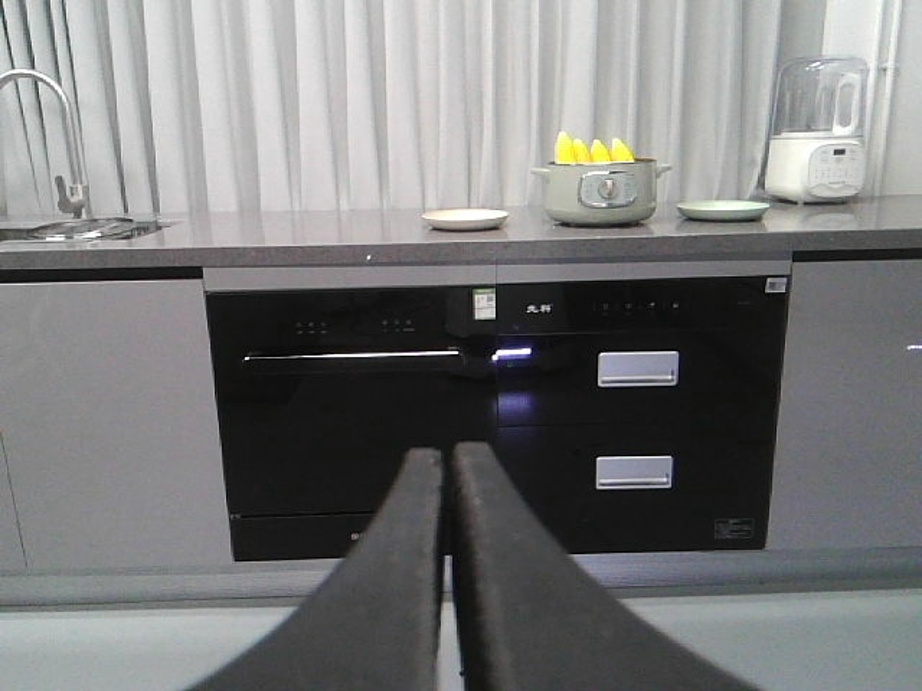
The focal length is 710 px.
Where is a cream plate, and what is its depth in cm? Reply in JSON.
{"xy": [466, 219], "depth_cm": 163.1}
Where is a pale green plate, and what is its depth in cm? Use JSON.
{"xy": [722, 210], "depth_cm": 153.1}
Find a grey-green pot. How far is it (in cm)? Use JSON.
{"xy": [601, 193], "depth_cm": 147.1}
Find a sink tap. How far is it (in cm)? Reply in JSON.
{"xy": [77, 192], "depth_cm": 180.3}
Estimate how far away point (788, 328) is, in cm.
145.4
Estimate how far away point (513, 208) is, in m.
1.93
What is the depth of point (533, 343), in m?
1.46
